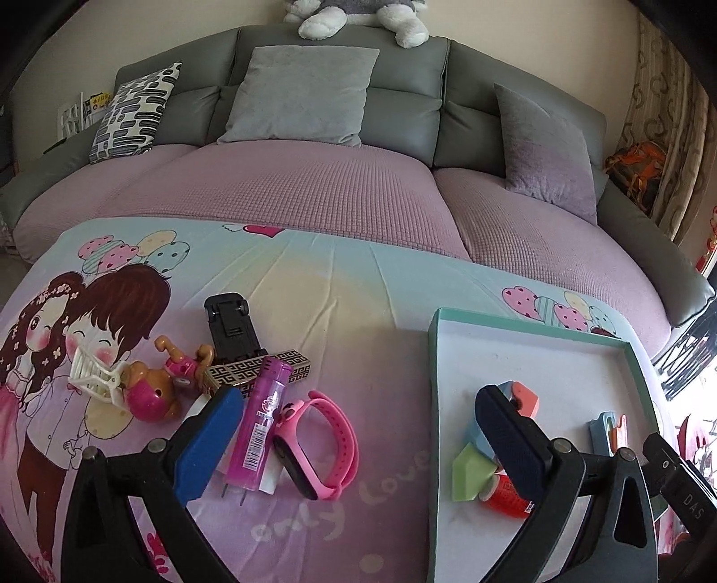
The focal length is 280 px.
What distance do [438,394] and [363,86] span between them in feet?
2.699

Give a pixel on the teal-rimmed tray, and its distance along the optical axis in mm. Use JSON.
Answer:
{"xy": [435, 357], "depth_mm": 192}

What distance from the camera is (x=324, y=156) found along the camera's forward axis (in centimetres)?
54.6

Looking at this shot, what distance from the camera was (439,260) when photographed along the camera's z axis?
0.328 m

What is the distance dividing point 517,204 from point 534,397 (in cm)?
54.4

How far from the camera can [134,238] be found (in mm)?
281

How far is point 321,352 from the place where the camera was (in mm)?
216

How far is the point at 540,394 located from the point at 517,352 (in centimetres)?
4.8

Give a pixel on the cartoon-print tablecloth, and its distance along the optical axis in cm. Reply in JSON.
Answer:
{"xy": [340, 287], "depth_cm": 26.6}

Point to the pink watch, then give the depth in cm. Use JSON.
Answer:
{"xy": [320, 441], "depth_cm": 16.9}

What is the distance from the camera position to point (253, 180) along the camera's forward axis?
1.423 ft

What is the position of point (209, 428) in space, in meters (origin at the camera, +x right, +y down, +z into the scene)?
(-0.049, 0.040, 0.076)

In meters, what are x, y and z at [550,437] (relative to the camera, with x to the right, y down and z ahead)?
(0.165, 0.110, 0.173)

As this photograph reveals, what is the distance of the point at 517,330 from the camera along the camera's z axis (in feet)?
0.749

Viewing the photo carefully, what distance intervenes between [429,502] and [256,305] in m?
0.211

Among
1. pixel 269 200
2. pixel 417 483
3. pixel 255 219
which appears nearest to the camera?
pixel 417 483

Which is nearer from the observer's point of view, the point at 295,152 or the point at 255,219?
the point at 255,219

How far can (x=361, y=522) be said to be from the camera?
0.134 m

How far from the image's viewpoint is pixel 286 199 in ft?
1.308

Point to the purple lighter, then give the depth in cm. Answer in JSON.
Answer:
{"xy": [262, 426], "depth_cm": 13.5}
